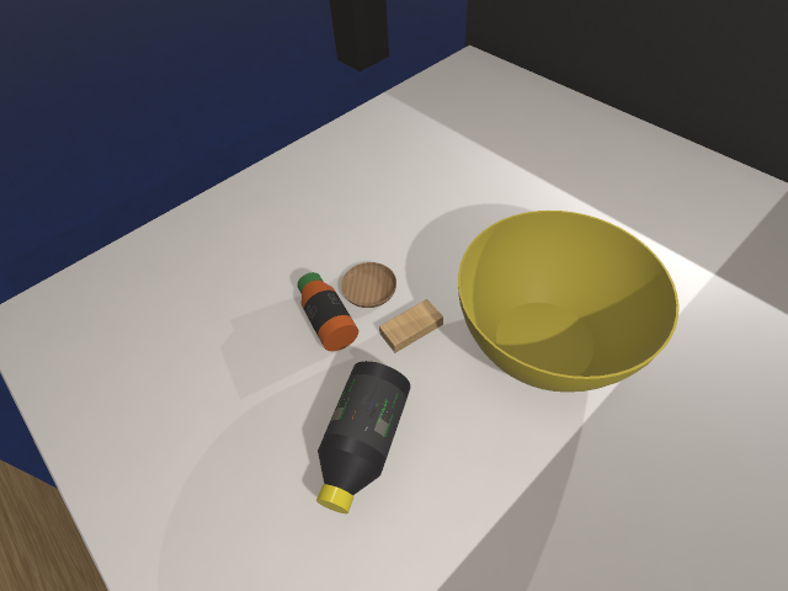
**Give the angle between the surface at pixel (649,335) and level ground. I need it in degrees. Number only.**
69

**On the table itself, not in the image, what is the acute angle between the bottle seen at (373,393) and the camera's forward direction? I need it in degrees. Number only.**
22

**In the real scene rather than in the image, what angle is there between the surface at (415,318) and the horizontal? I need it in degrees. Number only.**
0

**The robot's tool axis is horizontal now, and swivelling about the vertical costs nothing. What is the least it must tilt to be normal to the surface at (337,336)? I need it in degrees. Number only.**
1

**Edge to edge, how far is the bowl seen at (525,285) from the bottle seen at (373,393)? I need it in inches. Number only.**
3

